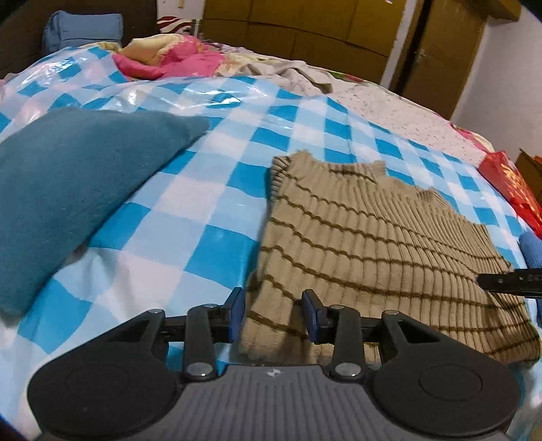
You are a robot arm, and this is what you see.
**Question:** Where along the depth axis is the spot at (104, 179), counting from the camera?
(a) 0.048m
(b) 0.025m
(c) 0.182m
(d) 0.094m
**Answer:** c

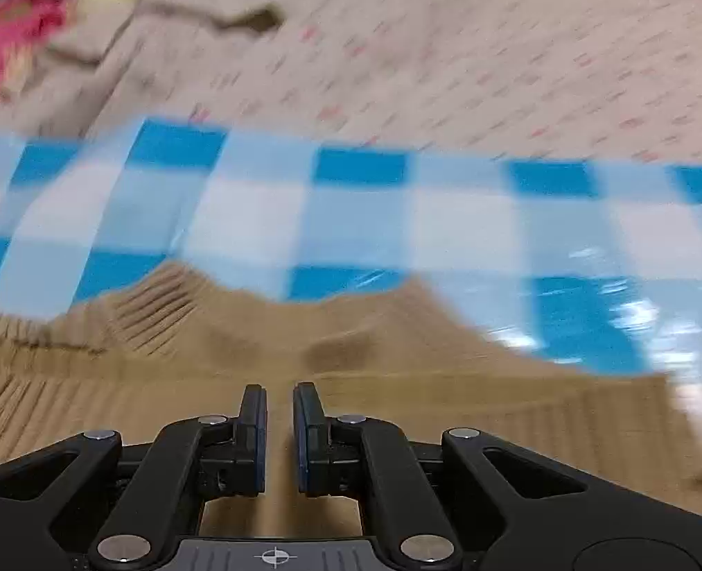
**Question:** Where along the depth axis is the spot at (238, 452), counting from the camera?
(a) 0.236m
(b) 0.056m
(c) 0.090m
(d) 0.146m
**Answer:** c

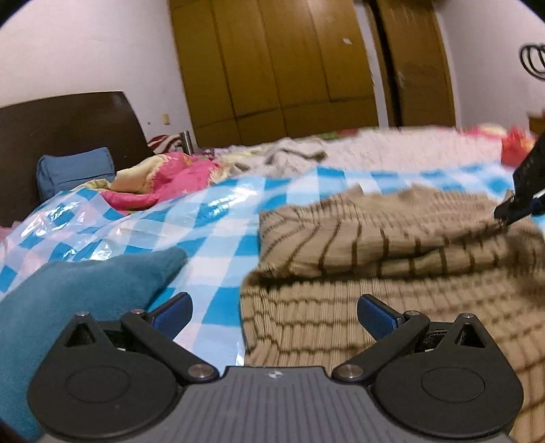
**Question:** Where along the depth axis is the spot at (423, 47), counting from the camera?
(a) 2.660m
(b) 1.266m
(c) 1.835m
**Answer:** c

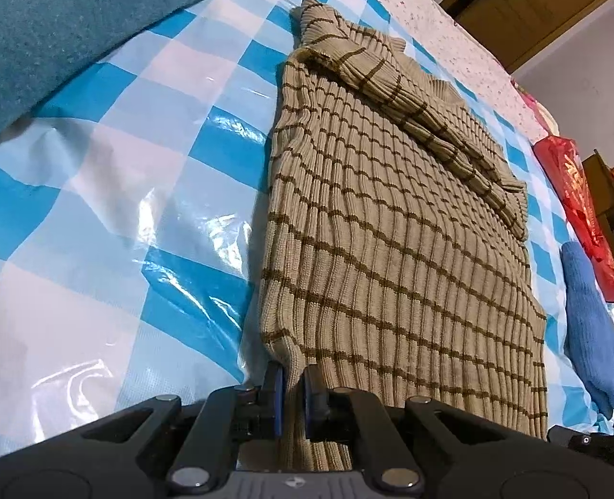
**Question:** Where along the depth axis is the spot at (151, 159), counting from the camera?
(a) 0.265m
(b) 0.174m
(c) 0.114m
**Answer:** b

